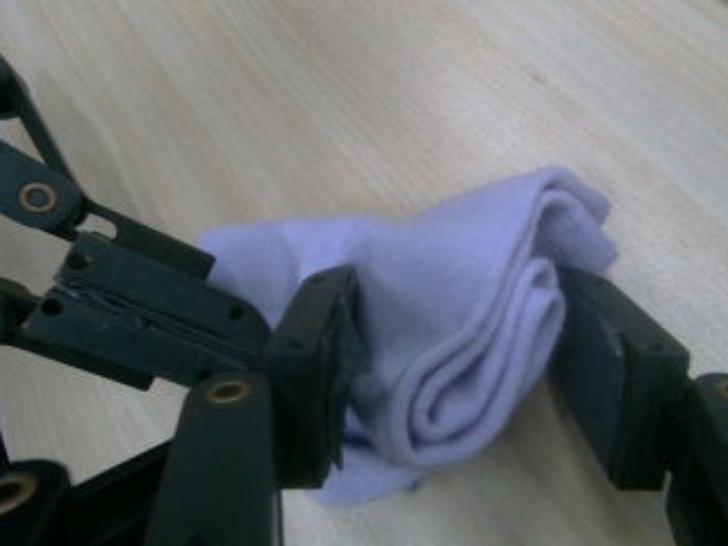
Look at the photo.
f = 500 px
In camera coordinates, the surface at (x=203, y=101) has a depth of 16.8 centimeters.
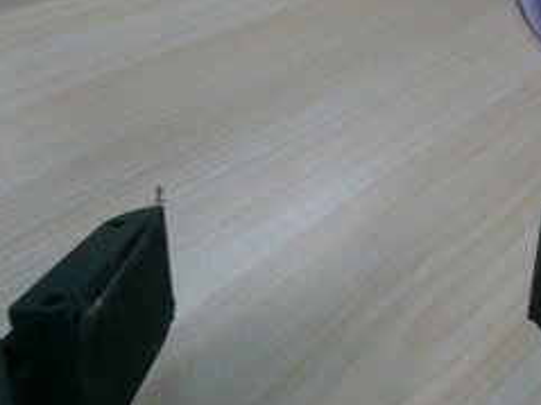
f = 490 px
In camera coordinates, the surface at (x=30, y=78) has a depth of 15.8 centimeters.
